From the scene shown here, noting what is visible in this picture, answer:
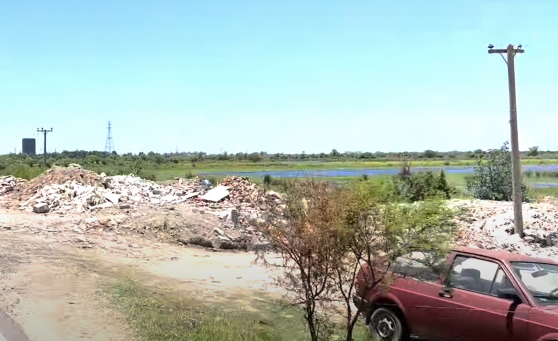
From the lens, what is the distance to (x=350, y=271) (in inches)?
299

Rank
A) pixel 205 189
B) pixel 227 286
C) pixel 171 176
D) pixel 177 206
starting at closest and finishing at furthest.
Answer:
pixel 227 286 → pixel 177 206 → pixel 205 189 → pixel 171 176

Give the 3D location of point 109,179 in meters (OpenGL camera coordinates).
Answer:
(-8.36, -0.44, -30.47)

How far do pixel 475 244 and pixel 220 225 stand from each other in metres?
8.86

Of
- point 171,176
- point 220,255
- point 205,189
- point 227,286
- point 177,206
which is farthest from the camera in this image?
point 171,176

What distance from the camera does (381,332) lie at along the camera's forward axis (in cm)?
872

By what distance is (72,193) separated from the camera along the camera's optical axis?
27.0 metres

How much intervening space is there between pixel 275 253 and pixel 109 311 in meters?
3.46

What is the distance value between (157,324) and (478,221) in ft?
49.7

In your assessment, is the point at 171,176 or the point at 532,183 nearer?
the point at 532,183

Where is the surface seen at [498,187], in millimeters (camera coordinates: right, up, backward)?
(9530, -746, -26797)

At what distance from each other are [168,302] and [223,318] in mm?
1929

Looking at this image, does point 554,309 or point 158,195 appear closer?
point 554,309

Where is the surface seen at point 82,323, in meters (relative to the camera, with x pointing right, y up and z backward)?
(-2.95, -2.30, -9.27)

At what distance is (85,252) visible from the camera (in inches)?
700

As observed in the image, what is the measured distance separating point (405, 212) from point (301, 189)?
1.32 metres

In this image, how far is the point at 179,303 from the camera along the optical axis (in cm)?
1125

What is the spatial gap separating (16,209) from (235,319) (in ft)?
64.5

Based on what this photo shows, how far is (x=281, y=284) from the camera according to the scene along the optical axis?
8.23 m

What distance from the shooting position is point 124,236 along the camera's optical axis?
67.7 feet

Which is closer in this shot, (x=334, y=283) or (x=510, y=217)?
(x=334, y=283)

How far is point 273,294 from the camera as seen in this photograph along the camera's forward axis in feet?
42.1

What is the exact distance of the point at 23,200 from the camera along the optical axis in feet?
92.8
